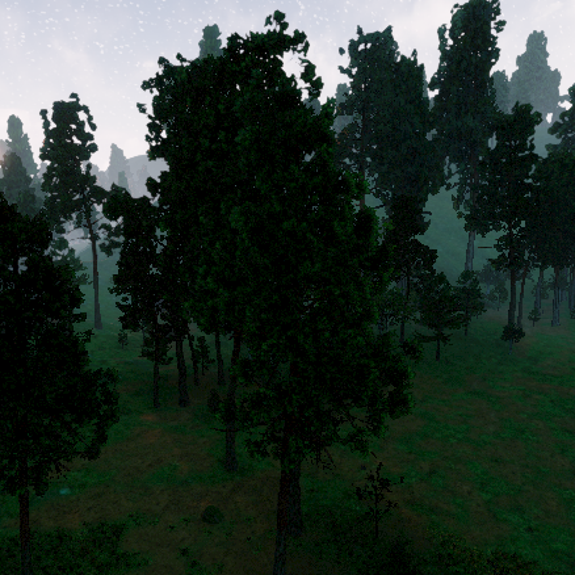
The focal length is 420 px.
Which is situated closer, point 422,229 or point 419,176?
point 422,229

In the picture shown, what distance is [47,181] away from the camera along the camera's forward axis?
72301mm

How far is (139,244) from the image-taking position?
154 feet

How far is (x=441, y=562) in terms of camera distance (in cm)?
3051

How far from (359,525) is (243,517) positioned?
365 inches

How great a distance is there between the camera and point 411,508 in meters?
36.0

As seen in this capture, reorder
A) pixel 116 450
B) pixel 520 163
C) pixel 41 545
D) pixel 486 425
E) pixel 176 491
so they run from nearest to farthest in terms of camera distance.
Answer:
1. pixel 41 545
2. pixel 176 491
3. pixel 116 450
4. pixel 486 425
5. pixel 520 163

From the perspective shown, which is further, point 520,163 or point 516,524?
point 520,163

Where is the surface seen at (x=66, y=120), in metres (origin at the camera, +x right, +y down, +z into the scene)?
(-40.11, -30.26, 72.61)

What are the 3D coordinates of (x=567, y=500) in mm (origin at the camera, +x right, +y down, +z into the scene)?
(23300, 17917, 37510)

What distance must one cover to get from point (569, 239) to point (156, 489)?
3080 inches

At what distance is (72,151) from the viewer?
6897cm

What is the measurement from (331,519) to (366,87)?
73912 millimetres

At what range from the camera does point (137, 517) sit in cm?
3273

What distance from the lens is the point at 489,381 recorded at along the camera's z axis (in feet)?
205

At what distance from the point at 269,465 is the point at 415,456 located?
48.5ft

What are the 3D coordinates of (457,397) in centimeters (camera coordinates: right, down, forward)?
(2227, 1456, 5812)

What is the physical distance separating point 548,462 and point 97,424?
4227 centimetres

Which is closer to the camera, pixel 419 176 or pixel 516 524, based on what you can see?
pixel 516 524

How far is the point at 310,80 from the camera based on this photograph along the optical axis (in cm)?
2589

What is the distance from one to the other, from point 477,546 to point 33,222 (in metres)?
36.6

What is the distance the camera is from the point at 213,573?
1130 inches

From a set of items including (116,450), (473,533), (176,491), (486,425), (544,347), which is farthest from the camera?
(544,347)
